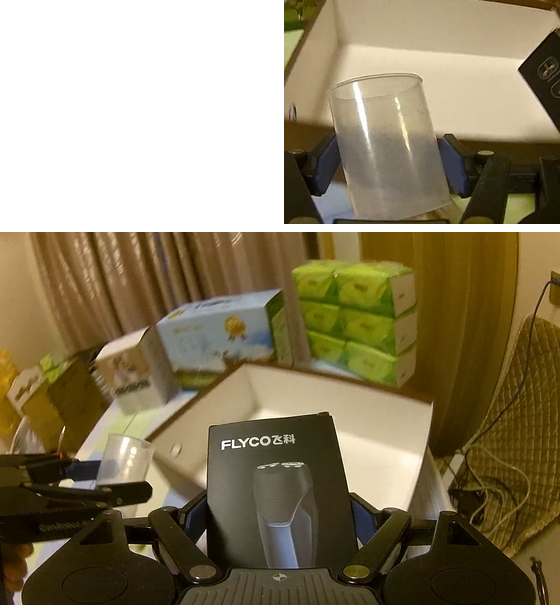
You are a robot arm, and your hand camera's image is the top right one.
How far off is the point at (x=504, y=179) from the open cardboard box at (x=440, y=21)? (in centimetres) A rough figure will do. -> around 37 centimetres
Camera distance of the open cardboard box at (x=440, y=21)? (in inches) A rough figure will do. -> around 17 inches
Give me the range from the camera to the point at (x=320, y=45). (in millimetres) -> around 370 millimetres
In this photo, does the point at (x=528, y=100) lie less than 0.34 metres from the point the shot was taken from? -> no
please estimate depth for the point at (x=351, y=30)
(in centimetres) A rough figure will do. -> around 45 centimetres
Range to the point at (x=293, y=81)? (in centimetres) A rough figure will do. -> around 29 centimetres
